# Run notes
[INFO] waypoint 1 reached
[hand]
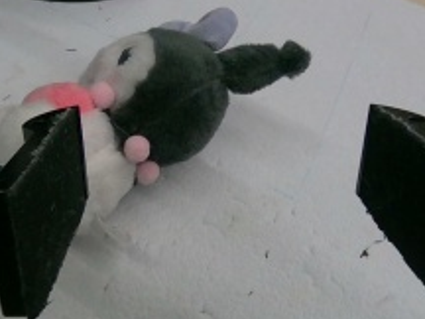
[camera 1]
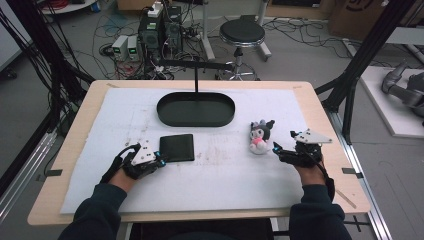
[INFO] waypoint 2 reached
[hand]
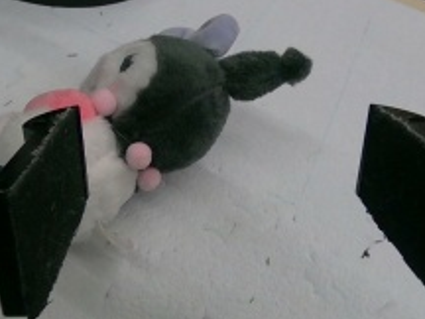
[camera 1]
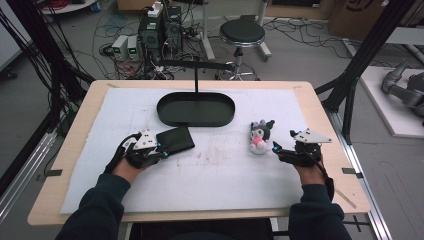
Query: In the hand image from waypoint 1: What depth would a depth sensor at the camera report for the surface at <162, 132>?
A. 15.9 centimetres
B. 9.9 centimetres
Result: A
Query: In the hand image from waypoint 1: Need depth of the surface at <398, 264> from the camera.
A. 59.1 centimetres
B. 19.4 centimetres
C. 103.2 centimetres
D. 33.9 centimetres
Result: B
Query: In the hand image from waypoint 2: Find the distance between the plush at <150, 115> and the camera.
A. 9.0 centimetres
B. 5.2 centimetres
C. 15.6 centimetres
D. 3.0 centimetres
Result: C
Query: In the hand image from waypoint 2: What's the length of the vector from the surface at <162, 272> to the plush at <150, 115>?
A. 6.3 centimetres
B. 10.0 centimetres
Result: A
